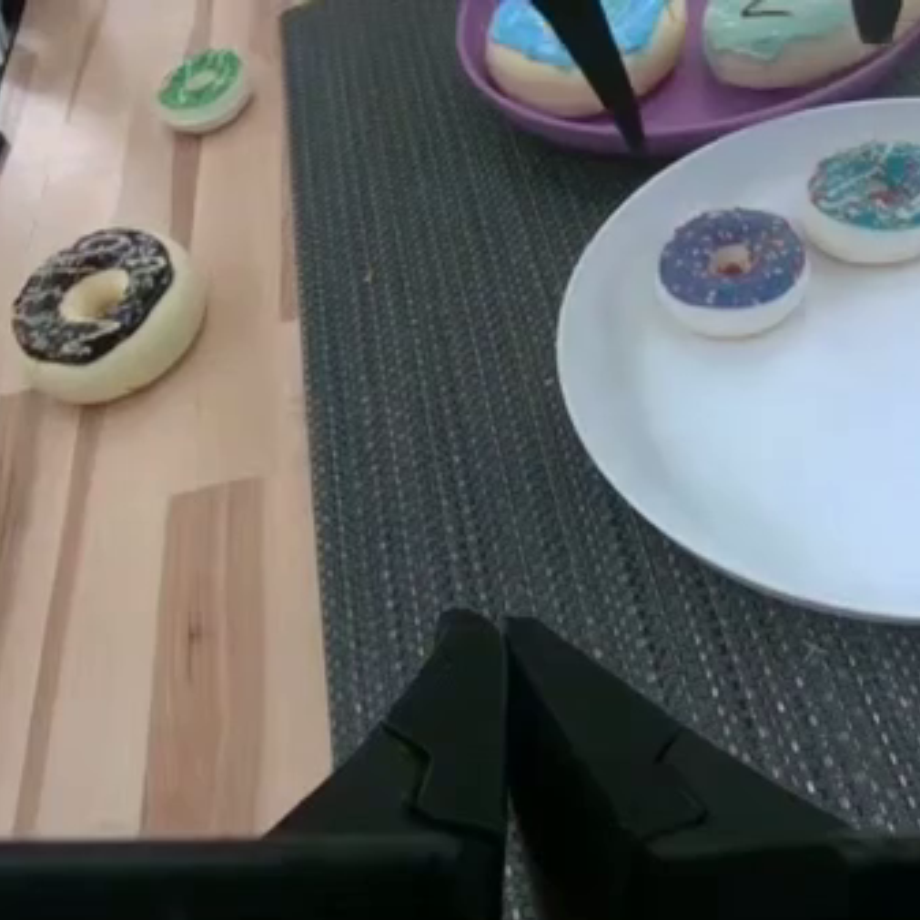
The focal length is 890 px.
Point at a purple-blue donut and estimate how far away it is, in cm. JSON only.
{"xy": [749, 285], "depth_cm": 28.3}
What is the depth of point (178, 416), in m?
0.353
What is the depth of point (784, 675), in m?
0.239
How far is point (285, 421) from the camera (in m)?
0.335
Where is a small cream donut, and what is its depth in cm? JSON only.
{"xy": [113, 301], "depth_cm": 35.9}
